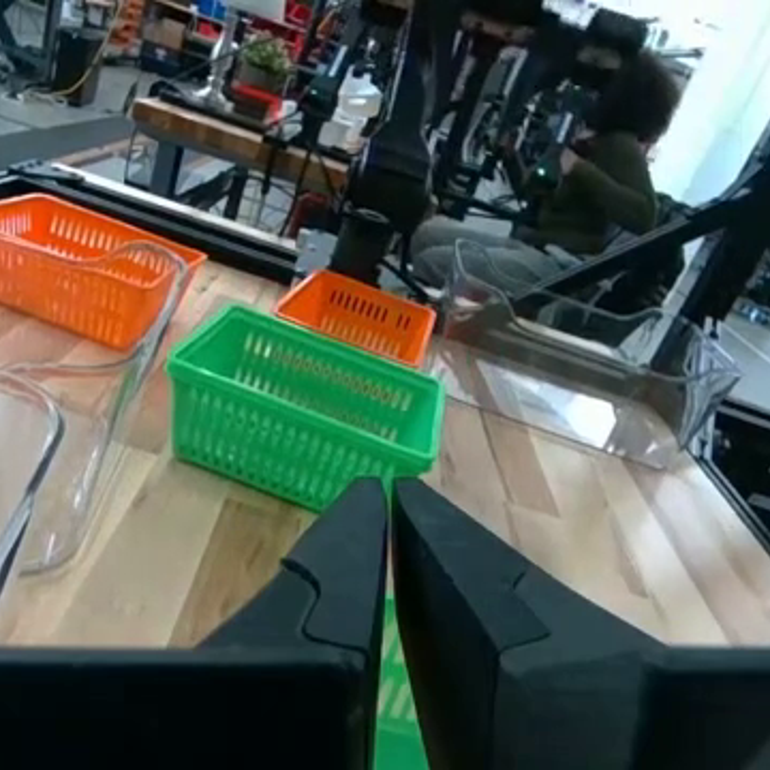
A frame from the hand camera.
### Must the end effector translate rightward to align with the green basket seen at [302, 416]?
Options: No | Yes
No

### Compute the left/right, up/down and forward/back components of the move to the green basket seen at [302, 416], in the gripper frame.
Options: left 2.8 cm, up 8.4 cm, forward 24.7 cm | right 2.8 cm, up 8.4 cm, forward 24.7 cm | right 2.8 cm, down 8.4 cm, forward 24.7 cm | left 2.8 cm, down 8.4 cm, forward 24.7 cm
left 2.8 cm, down 8.4 cm, forward 24.7 cm

